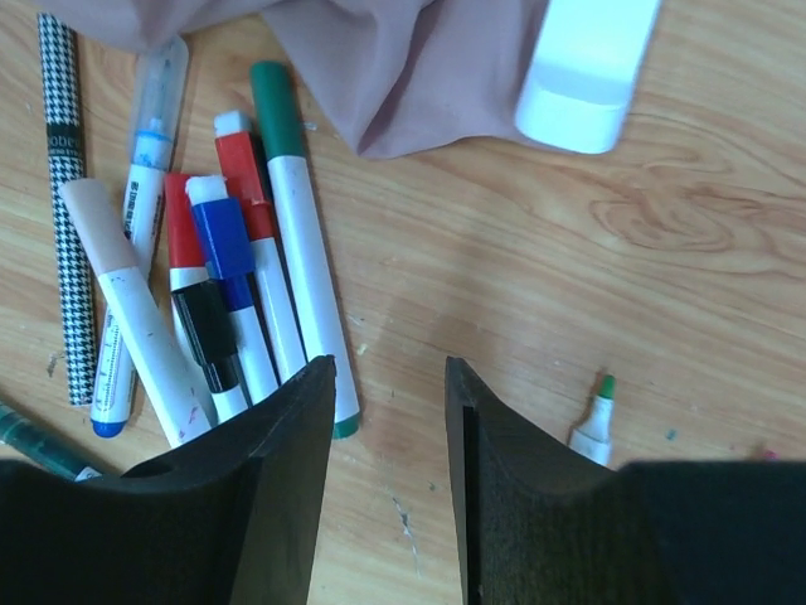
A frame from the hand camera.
- hmm, the green cap located at <272, 87>... left of my hand or right?
- Left.
- aligned with the red plastic cap located at <183, 246> within 33 mm? Yes or no?
- no
- how far the white pen located at <154, 349> from gripper fingers
- That's about 77 mm.
- How far off are the gripper fingertips from the blue plastic cap located at <106, 429>?
- My estimate: 106 mm.
- Along the tool's pointing axis, how far past the tip is the green cap located at <272, 87>?
- About 81 mm, forward only.
- How far should the end effector advance along its axis to be level with the red plastic cap located at <183, 246>?
- About 45 mm.
